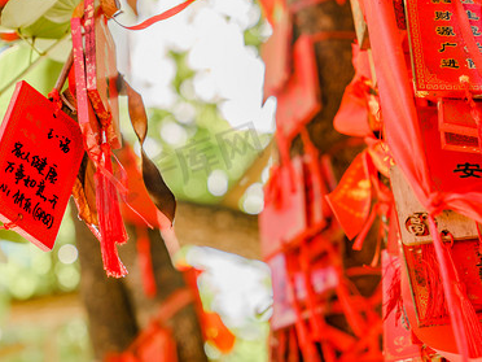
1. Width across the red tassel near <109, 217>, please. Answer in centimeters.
1.4 cm.
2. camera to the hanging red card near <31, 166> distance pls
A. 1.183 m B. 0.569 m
B
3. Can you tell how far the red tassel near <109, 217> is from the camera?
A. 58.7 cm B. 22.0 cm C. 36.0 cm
A
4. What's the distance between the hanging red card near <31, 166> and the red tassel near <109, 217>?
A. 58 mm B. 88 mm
A
